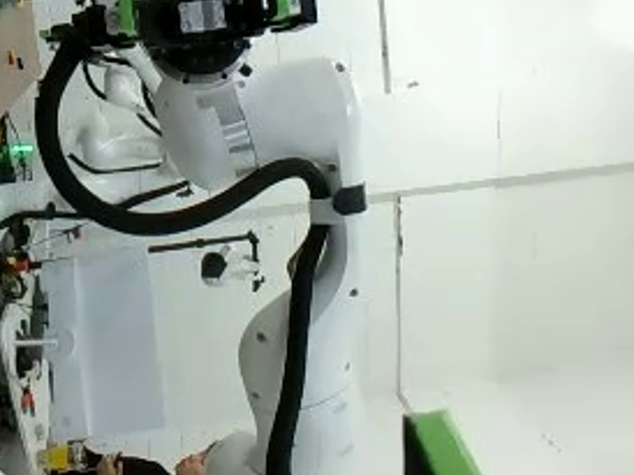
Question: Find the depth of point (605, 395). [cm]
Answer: 480.9

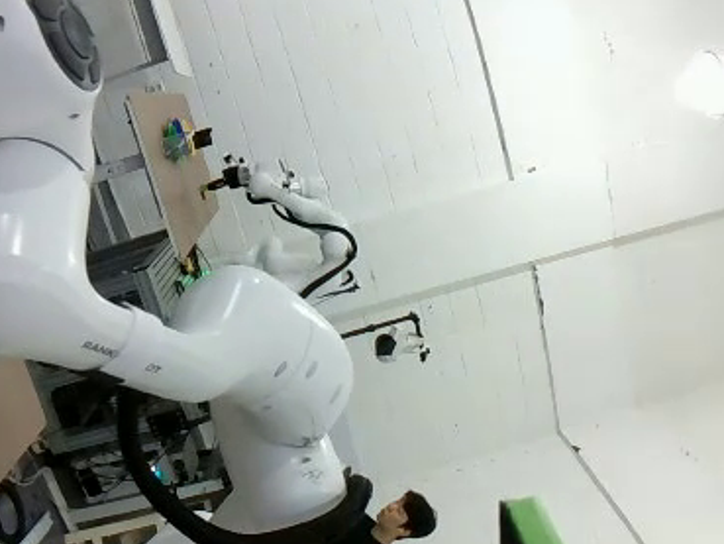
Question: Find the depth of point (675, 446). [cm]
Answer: 429.2

